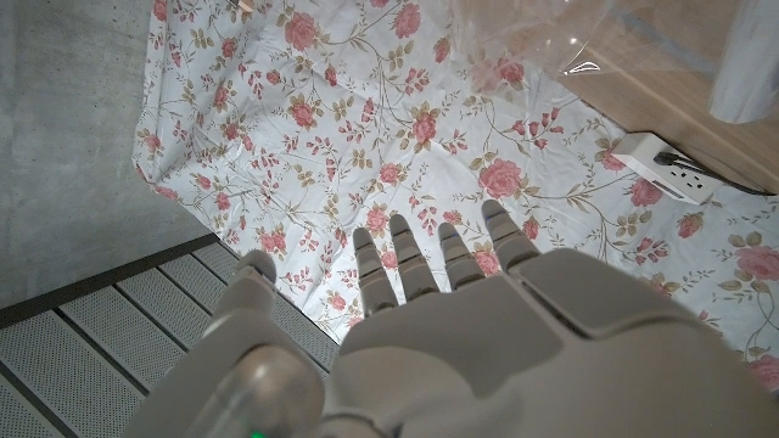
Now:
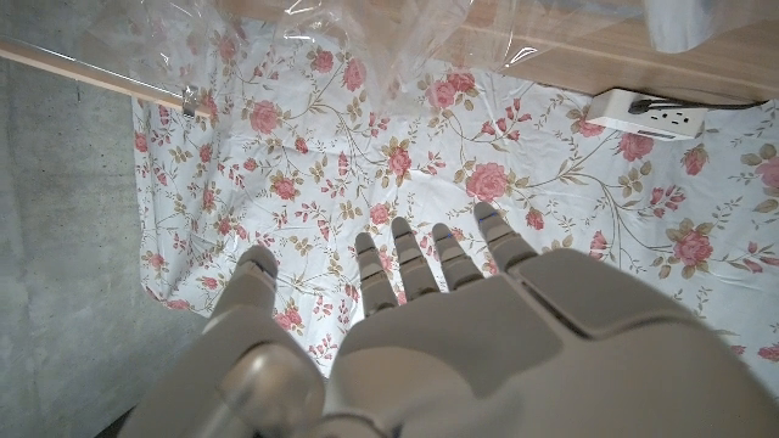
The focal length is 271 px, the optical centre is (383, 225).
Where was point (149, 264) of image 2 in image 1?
[143, 142]
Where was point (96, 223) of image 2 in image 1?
[96, 80]
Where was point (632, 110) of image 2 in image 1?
[657, 159]
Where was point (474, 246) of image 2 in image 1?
[468, 232]
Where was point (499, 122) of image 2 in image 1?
[532, 125]
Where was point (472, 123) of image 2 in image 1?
[506, 116]
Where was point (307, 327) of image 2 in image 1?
[289, 255]
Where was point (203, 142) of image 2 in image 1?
[229, 35]
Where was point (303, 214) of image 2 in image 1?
[314, 147]
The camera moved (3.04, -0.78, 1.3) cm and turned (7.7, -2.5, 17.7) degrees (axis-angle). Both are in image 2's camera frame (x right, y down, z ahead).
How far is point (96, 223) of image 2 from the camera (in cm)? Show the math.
Same point in image 1: (96, 80)
Lens distortion: small, but non-square pixels can throw off triangulation
Depth by eye ≈ 93.5 cm
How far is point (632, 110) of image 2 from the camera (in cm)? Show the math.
Same point in image 1: (657, 159)
Lens distortion: small, but non-square pixels can throw off triangulation
Depth by eye ≈ 44.5 cm
